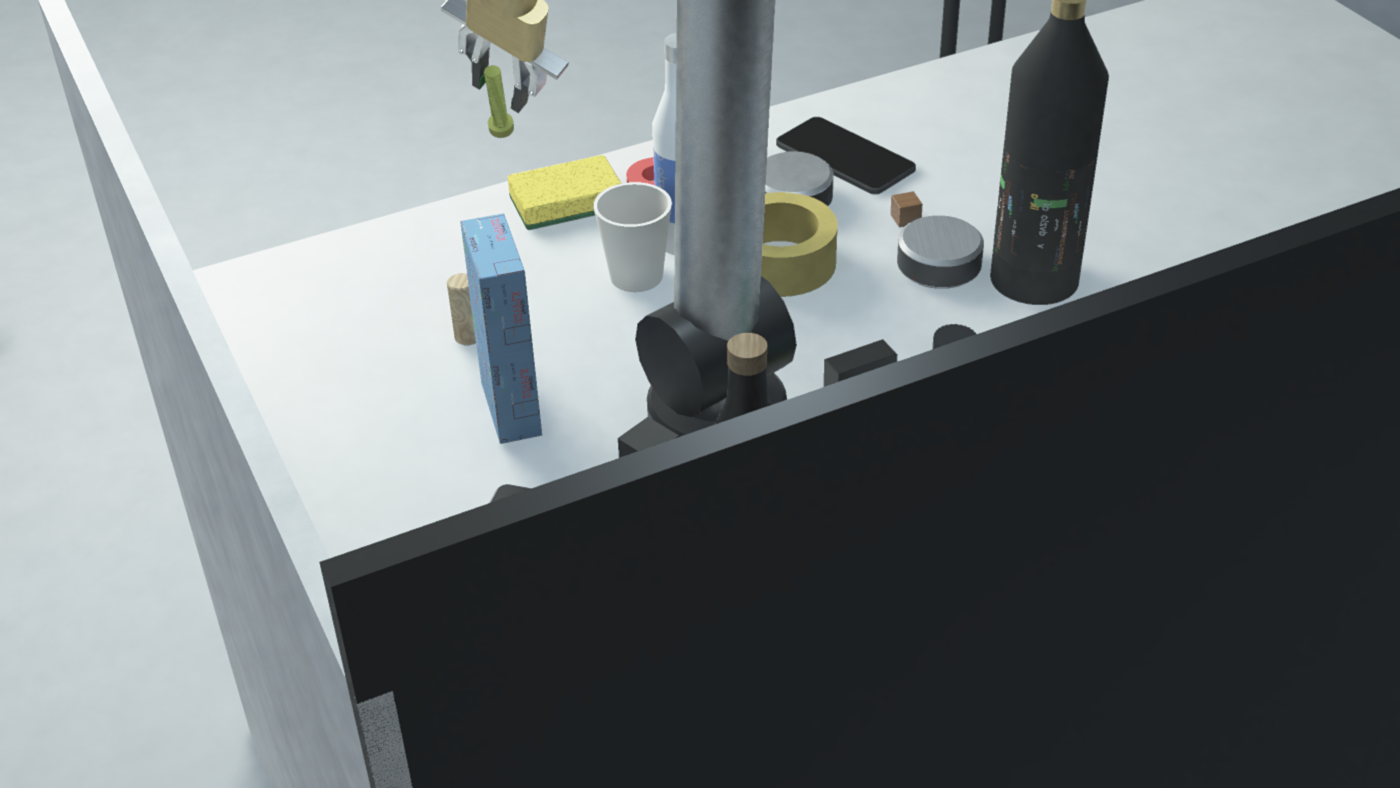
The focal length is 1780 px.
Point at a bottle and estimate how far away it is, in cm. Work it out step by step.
Position in the image: (1049, 160)
Endpoints: (1003, 146), (1097, 156)
Apparent size = sqrt((1097 - 1003)^2 + (156 - 146)^2) = 95 px
Real size: about 8.7 cm
Depth = focal length * real size / apparent size = 1780 * 8.7 / 95 = 163.0 cm
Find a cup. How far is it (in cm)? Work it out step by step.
Position in the image: (634, 234)
Endpoints: (632, 183), (632, 291)
Apparent size = 291 - 183 = 108 px
Real size: about 10.8 cm
Depth = focal length * real size / apparent size = 1780 * 10.8 / 108 = 178.0 cm
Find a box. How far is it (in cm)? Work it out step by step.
Position in the image: (502, 327)
Endpoints: (488, 216), (518, 440)
Apparent size = sqrt((518 - 488)^2 + (440 - 216)^2) = 226 px
Real size: about 20.4 cm
Depth = focal length * real size / apparent size = 1780 * 20.4 / 226 = 160.7 cm
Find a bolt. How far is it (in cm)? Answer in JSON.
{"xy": [497, 103], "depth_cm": 168.7}
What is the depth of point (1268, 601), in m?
1.349
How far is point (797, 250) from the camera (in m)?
1.735
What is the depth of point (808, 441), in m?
1.000
